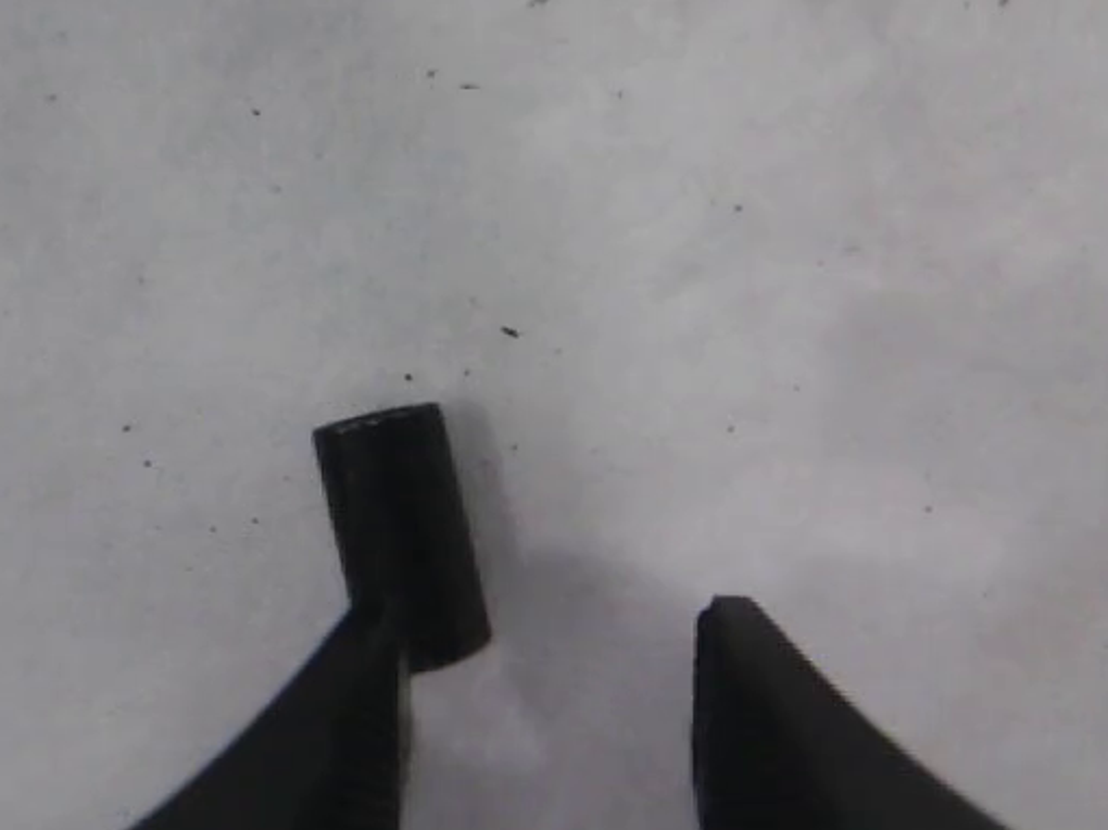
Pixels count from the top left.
<question>From the camera, how far is the sleeve at 400,531?</question>
<answer>The sleeve at 400,531 sits about 14.0 cm away.</answer>
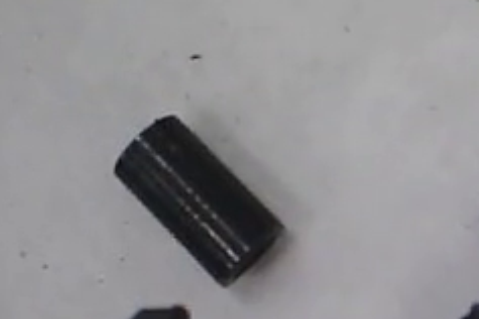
<question>From the camera, how far is the black sleeve at 199,202?</question>
<answer>The black sleeve at 199,202 sits about 19.9 cm away.</answer>
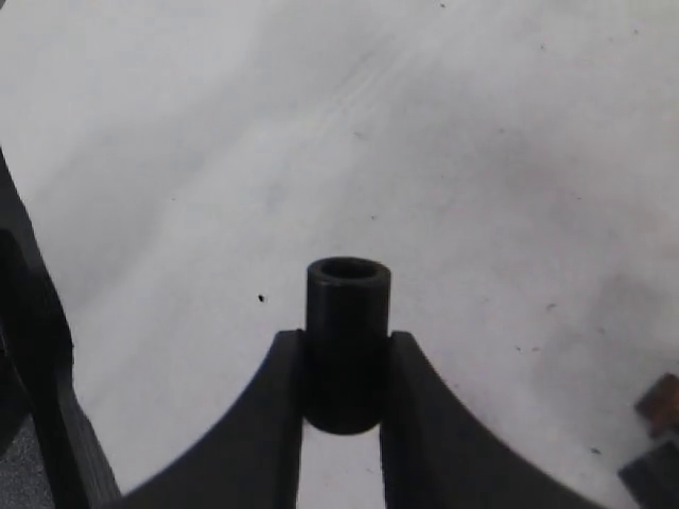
<question>From the camera, how far is the black sleeve at 348,319?</question>
<answer>The black sleeve at 348,319 sits about 10.5 cm away.</answer>
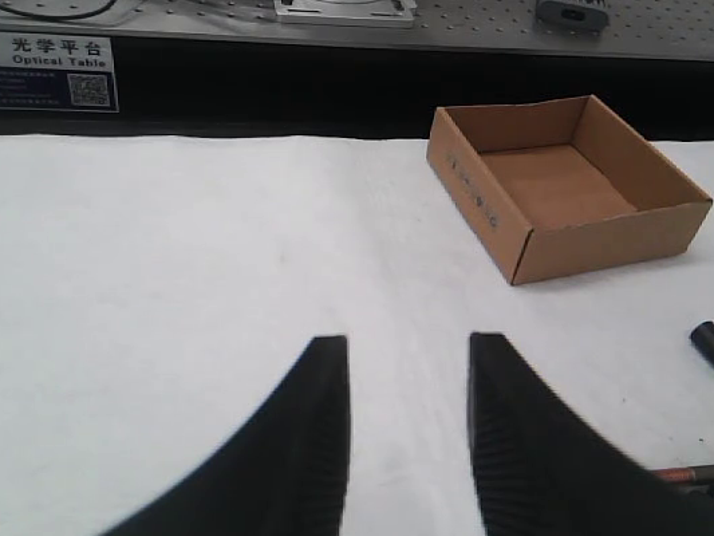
<question>From the camera, how far is the box at 612,245?</question>
<answer>The box at 612,245 sits about 45.0 cm away.</answer>
